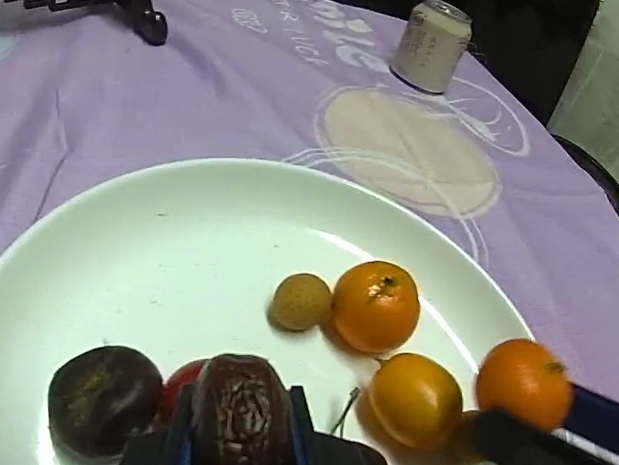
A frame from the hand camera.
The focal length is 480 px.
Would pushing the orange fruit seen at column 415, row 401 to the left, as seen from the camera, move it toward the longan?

yes

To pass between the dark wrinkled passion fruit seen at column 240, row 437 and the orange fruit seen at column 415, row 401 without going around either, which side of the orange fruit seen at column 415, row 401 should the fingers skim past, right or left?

left

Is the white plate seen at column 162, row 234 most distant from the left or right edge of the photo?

right

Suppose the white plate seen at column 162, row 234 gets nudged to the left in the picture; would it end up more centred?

no

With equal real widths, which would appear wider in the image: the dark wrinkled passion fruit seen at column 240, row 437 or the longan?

the dark wrinkled passion fruit

